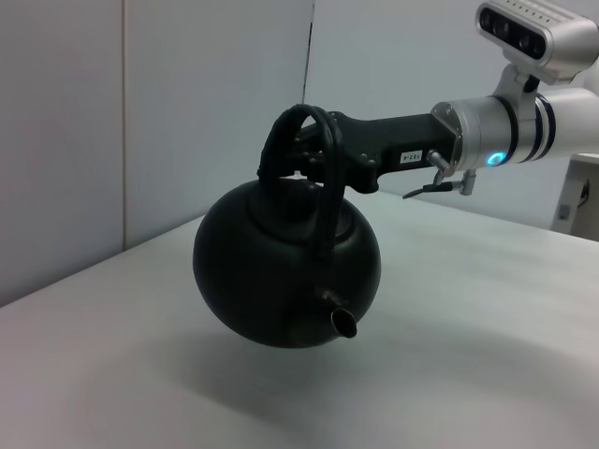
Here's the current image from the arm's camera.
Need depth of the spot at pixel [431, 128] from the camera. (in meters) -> 0.401m.
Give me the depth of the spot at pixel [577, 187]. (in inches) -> 65.7in.
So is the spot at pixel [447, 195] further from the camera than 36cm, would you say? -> Yep.
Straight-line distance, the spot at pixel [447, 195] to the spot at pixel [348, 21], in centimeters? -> 29.3cm.
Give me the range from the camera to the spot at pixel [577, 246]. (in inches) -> 29.4in.
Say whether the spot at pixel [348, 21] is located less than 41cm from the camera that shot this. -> Nope.
